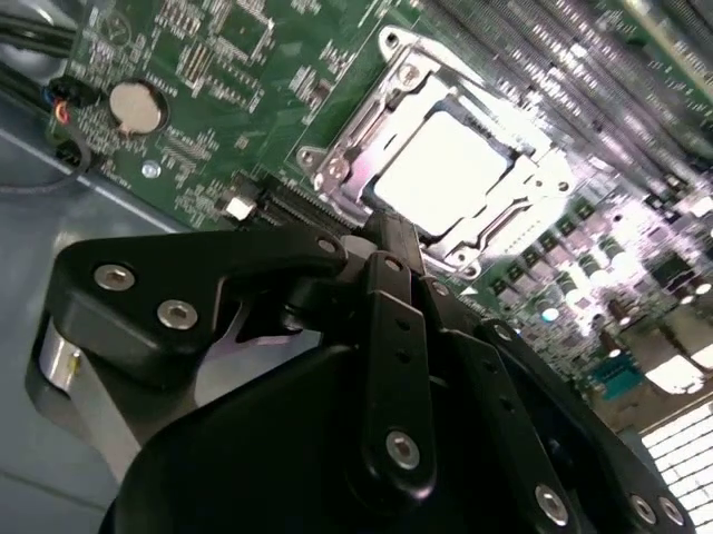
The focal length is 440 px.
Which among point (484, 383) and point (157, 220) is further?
point (157, 220)

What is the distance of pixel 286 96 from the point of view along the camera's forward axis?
174 mm

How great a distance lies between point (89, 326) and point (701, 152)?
0.215 metres

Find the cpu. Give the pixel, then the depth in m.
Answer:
(446, 167), 0.178 m

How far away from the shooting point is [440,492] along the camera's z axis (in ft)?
0.227

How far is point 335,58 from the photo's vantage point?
166mm

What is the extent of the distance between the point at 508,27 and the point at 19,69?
0.202m

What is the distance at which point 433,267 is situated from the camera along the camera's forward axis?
214 mm

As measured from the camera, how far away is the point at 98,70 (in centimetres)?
17.2

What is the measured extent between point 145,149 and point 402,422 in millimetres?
172

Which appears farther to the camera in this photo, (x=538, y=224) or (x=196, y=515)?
(x=538, y=224)

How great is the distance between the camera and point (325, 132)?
0.181 m

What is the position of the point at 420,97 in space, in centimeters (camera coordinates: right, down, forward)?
(2.5, -6.2, 16.5)

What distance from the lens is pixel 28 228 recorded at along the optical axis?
158 mm

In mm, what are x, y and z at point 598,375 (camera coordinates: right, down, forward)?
(137, 63, 247)

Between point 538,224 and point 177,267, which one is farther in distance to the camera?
point 538,224

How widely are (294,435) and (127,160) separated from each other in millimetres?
170

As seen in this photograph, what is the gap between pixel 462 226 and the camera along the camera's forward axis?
0.639 feet
